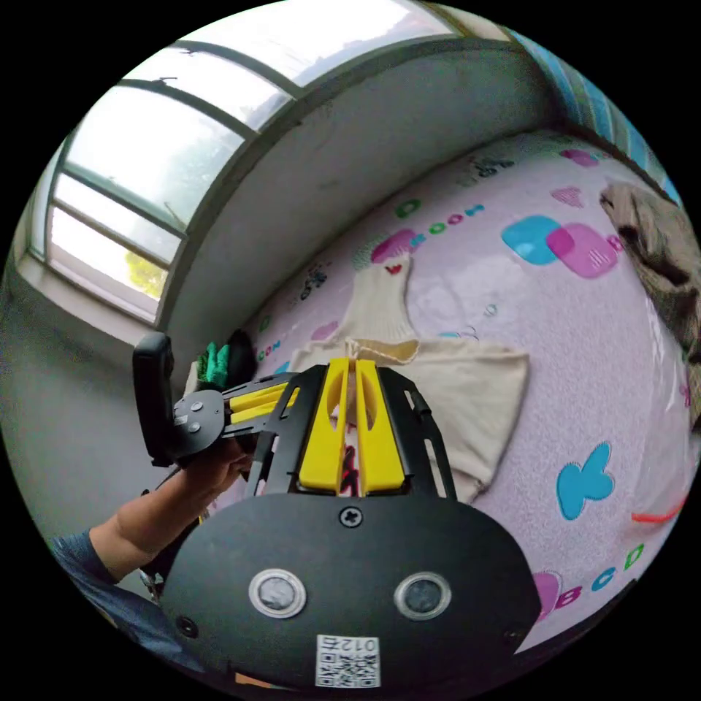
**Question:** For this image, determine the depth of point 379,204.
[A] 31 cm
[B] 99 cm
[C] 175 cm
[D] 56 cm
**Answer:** D

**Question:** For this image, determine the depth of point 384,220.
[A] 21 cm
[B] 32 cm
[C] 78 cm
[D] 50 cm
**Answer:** D

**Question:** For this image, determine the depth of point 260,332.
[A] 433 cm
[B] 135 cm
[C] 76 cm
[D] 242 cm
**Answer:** C

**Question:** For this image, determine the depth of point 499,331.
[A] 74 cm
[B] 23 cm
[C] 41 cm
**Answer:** B

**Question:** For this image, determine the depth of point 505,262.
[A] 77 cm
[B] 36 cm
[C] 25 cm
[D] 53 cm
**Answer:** C

